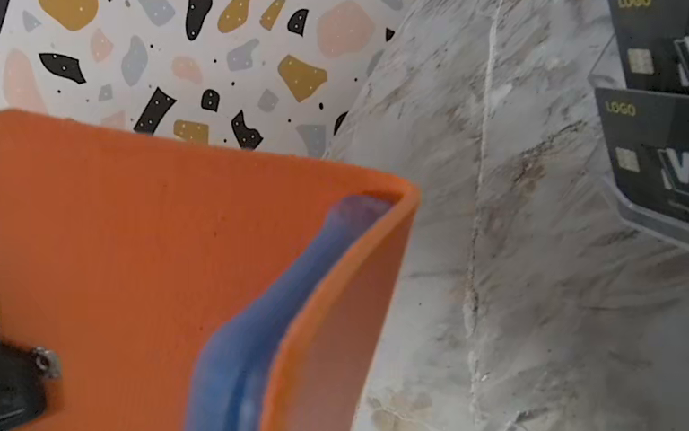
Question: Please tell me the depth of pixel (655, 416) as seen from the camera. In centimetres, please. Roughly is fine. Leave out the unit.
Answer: 22

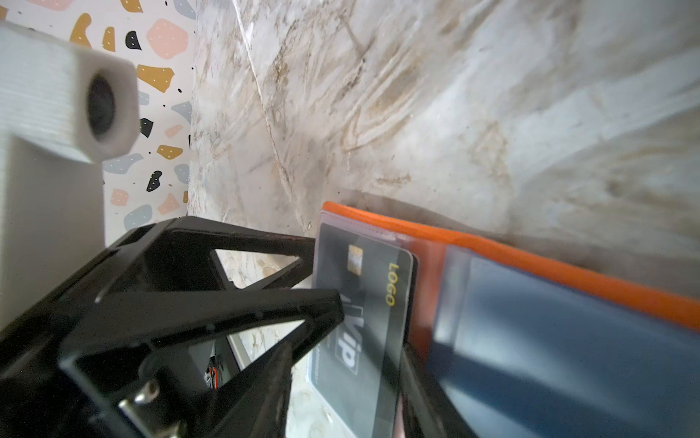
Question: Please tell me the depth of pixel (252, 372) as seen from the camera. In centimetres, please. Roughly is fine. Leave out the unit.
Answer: 10

